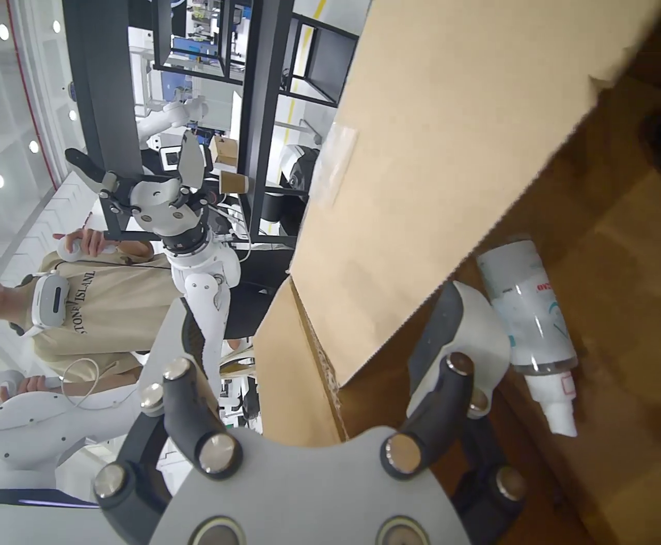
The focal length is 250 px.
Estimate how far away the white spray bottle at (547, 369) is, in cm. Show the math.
Physical size: about 13.7 cm
Opposite edges: (504, 245), (571, 437)
Size in the image = sqrt((571 - 504)^2 + (437 - 245)^2) = 203 px
Depth = focal length * physical size / size in the image = 250 * 13.7 / 203 = 16.9 cm
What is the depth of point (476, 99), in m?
0.074
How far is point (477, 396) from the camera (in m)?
0.074
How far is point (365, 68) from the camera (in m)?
0.121
